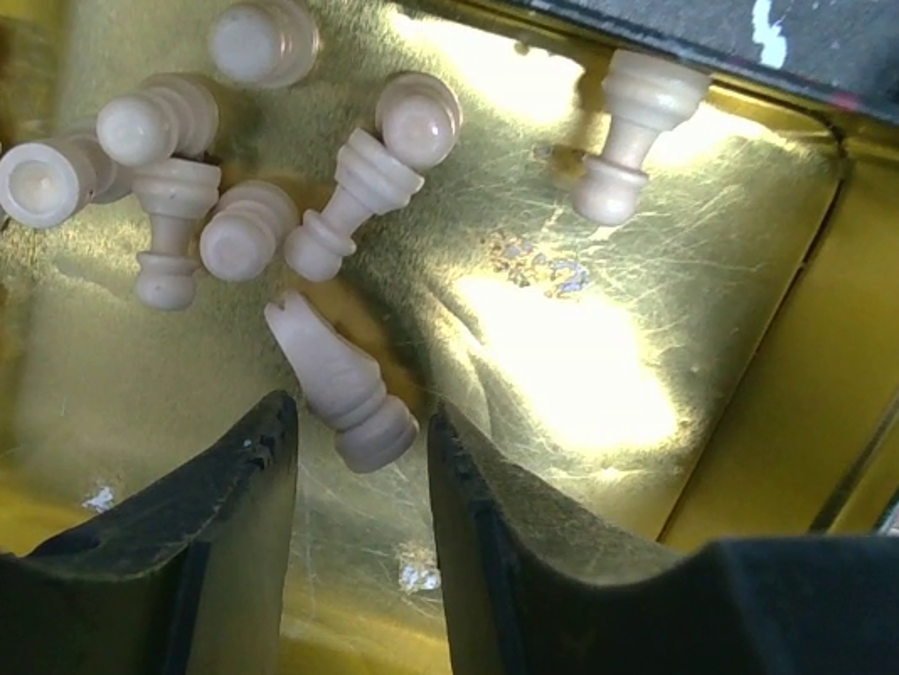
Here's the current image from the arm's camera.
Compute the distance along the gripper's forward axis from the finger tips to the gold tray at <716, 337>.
11 millimetres
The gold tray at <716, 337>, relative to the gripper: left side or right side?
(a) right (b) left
(a) right
